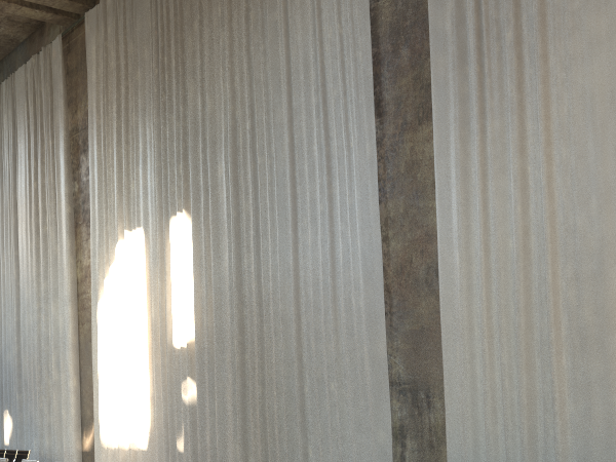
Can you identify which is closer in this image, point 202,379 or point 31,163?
point 202,379

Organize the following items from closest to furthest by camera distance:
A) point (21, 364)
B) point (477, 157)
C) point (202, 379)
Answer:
point (477, 157)
point (202, 379)
point (21, 364)

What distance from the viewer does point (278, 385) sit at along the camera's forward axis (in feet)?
38.2

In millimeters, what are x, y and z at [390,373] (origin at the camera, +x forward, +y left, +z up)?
(10203, -945, -1626)

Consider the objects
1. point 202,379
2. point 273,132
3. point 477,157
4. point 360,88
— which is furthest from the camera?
point 202,379

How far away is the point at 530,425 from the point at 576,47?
139 inches

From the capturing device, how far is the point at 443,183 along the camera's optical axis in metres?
9.55

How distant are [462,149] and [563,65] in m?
1.39

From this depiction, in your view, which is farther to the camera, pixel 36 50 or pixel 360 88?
pixel 36 50

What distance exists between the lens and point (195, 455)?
13186 mm

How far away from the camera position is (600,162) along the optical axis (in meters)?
7.99

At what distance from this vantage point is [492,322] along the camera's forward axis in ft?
29.0

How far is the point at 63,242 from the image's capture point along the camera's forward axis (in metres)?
17.6

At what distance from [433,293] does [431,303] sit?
115 millimetres

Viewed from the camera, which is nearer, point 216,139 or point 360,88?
point 360,88

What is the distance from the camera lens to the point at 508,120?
8.98m

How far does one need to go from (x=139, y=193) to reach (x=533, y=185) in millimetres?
8142

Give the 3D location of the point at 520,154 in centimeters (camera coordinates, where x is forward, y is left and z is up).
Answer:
(872, -205, 74)

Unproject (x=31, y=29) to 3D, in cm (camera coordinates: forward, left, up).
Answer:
(1962, 566, 409)

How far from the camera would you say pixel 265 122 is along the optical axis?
12.3 metres

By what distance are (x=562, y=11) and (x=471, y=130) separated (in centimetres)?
149

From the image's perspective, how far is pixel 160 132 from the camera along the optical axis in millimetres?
14704

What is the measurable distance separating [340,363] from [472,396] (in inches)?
84.9
